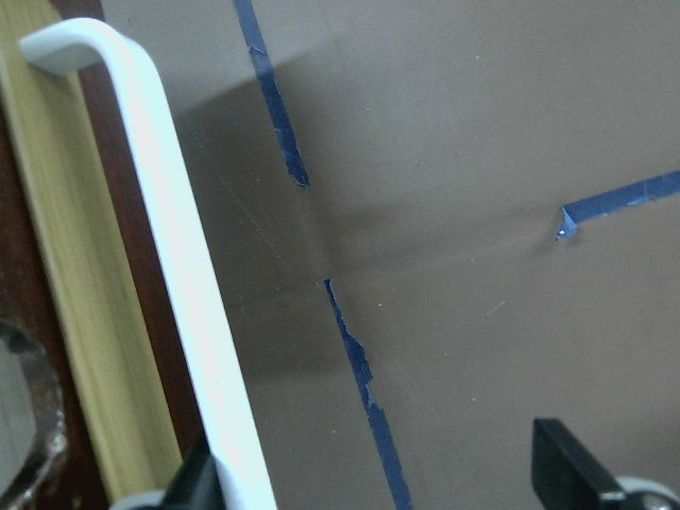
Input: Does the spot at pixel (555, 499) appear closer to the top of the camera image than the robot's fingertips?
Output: No.
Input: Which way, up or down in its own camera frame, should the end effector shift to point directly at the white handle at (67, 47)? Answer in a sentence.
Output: For the fingers to point right at the white handle at (67, 47), the wrist-cam view says move up.
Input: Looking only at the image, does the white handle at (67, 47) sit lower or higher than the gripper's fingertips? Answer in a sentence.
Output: In the image, the white handle at (67, 47) appears higher than the gripper's fingertips.
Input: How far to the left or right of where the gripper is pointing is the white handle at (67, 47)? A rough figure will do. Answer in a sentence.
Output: For the fingers to line up with the white handle at (67, 47), the hand should shift 10 centimeters left.
